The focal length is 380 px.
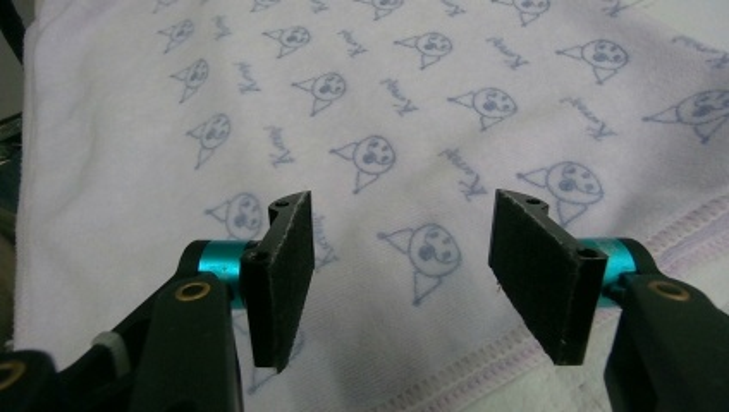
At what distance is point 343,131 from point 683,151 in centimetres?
14.3

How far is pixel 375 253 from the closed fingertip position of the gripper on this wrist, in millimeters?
34

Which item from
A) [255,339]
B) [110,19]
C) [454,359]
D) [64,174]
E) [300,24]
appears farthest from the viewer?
[110,19]

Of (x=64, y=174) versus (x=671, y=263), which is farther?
(x=64, y=174)

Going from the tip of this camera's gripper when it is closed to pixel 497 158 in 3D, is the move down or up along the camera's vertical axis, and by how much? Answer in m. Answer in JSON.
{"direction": "up", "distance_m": 0.027}

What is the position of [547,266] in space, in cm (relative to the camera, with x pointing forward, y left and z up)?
(7.8, -3.8, -1.3)

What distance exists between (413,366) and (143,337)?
0.083m

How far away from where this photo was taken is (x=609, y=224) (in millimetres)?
138

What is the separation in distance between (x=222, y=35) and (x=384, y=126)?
0.138 metres

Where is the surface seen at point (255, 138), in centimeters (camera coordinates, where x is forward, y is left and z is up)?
(18.5, 5.4, 3.3)

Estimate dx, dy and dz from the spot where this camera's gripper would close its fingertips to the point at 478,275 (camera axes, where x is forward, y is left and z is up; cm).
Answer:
(2.2, -3.3, -1.9)

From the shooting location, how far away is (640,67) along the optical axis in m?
0.174

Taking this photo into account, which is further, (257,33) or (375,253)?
(257,33)

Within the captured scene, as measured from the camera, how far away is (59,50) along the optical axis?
259 mm

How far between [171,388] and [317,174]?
0.126 m

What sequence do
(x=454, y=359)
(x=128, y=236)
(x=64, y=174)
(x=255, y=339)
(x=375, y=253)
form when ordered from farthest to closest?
(x=64, y=174) → (x=128, y=236) → (x=375, y=253) → (x=454, y=359) → (x=255, y=339)

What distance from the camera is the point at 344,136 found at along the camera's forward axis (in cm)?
17.7

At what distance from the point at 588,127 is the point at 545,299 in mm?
116

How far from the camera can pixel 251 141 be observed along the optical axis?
18.4 centimetres

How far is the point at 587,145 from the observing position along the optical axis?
0.516 feet

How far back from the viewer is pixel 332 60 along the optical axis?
20.7 cm

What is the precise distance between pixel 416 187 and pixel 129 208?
0.133 metres

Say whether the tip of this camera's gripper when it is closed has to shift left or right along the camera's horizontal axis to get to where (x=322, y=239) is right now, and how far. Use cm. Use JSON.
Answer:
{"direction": "left", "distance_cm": 2.5}

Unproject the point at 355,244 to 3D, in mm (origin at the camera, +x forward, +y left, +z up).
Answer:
(147, 3, -15)

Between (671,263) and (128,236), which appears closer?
(671,263)

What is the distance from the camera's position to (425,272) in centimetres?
13.8

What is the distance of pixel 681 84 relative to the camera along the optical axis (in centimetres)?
16.5
